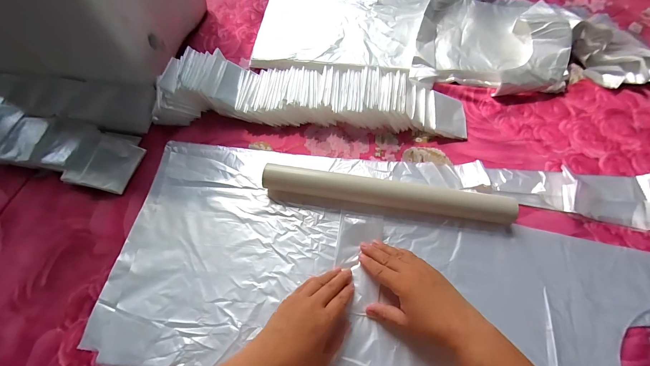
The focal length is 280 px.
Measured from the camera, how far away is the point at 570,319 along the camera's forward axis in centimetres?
34.3

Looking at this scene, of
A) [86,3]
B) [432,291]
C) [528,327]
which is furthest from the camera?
[86,3]

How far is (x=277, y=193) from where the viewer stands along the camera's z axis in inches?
16.99

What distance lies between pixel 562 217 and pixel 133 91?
71.7 centimetres

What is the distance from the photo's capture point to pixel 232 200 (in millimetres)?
427

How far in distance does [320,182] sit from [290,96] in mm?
157

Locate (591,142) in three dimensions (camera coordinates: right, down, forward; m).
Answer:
(0.439, -0.067, 0.459)

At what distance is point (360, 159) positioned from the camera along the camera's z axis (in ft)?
1.506

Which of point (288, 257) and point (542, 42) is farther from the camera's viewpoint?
point (542, 42)

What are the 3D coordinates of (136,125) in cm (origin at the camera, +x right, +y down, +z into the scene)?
(-32.1, -9.9, 47.7)

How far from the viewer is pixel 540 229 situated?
0.396 meters

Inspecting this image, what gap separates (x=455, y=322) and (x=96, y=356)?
1.378 ft

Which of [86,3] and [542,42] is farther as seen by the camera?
[542,42]

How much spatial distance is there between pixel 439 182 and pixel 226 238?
13.01 inches

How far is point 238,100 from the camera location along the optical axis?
471 millimetres

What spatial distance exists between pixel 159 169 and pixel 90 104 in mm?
174

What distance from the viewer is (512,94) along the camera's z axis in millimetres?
511

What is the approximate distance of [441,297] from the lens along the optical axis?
30.6 cm

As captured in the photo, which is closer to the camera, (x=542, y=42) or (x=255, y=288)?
(x=255, y=288)

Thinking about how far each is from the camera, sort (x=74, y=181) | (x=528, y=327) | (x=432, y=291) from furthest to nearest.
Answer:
(x=74, y=181)
(x=528, y=327)
(x=432, y=291)

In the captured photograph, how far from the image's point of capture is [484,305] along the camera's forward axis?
0.353 metres

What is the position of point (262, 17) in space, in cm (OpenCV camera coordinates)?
(-13.6, -35.7, 60.4)

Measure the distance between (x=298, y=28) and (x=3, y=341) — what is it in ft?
2.171
